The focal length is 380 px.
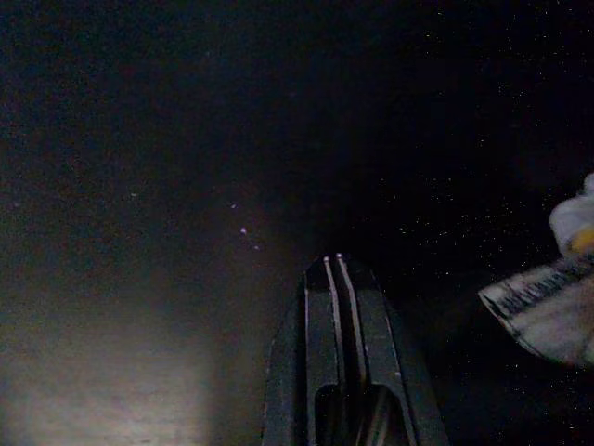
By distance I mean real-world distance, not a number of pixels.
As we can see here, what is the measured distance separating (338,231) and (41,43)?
7.6 centimetres

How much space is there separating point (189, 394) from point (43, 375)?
61 mm

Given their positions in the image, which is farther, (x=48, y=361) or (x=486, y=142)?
(x=48, y=361)

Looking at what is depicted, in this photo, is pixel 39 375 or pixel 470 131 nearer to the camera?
pixel 470 131

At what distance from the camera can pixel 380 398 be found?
0.215ft

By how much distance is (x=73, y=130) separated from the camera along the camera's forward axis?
8.1cm

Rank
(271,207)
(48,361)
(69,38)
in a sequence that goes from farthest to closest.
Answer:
(48,361) > (271,207) > (69,38)

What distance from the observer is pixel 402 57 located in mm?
73

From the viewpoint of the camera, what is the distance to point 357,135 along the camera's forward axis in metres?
0.083

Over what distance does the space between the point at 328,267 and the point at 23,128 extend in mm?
73

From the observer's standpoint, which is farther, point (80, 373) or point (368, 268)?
point (80, 373)

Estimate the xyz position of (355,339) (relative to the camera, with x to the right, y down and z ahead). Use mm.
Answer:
(11, 23, 72)

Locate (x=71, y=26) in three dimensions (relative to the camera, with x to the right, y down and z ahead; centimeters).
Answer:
(-4.2, -3.5, 6.9)

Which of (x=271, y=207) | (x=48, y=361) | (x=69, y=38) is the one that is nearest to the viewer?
(x=69, y=38)

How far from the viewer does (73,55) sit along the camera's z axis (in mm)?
72

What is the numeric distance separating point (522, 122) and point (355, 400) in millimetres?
67

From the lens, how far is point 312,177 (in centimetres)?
9.0

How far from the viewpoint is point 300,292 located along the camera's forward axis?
0.082 metres

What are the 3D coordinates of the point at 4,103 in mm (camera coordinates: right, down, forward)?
(-60, -23, 77)

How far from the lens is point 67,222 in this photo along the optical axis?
0.098 m

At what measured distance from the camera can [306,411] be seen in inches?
2.40

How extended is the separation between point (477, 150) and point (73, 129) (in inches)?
3.52
